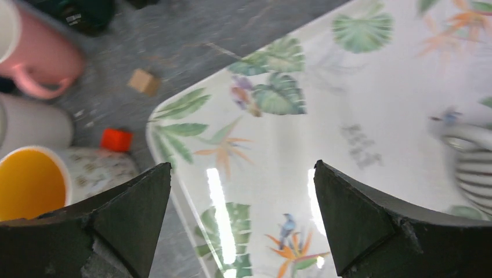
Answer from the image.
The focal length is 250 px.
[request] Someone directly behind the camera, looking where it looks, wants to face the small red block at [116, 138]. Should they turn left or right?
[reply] left
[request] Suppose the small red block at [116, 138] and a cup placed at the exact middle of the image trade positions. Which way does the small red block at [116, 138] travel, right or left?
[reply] right
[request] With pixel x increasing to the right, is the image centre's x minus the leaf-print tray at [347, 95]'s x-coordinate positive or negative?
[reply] negative
